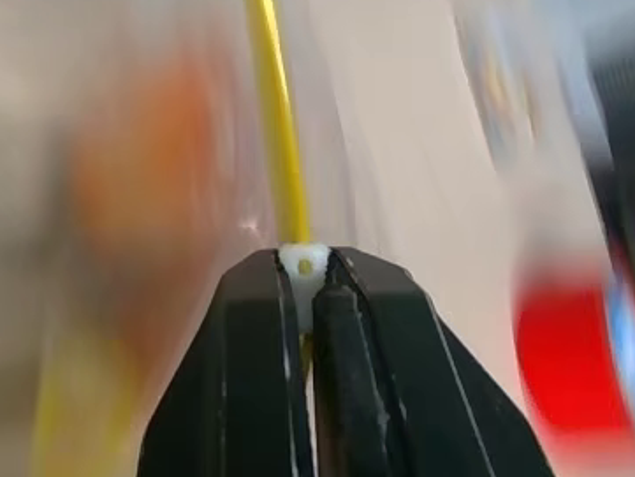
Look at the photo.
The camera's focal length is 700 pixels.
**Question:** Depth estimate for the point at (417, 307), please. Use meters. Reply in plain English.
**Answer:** The range from the camera to the point at (417, 307) is 0.077 meters.

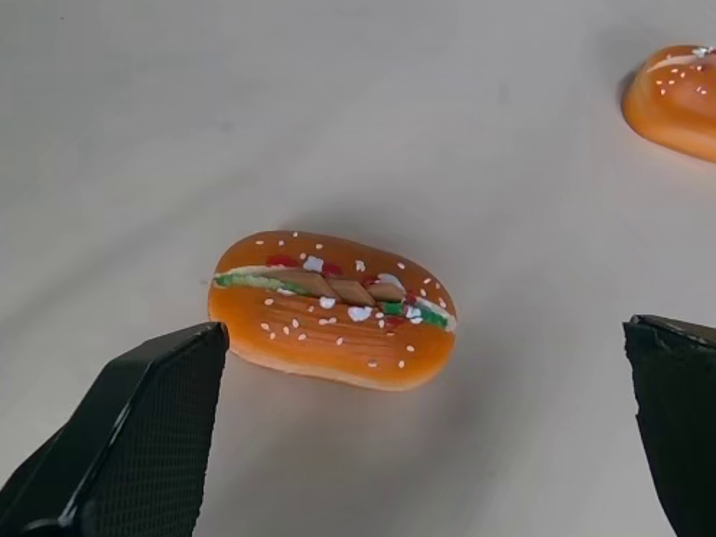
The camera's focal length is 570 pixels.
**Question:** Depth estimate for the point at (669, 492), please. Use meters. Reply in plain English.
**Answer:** The range from the camera to the point at (669, 492) is 0.080 meters.

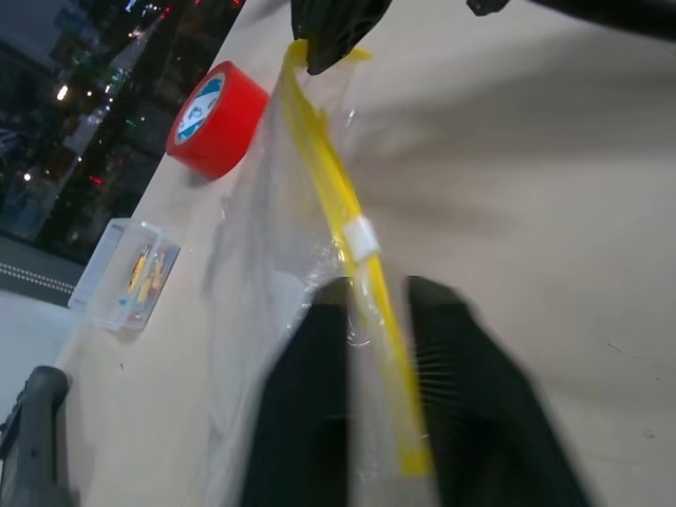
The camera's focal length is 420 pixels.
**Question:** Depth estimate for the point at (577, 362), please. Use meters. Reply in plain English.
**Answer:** The range from the camera to the point at (577, 362) is 0.128 meters.

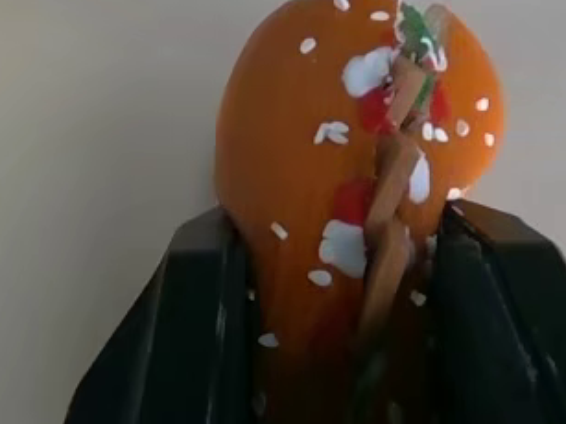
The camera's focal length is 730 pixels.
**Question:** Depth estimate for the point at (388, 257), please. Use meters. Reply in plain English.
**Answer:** The range from the camera to the point at (388, 257) is 0.073 meters.

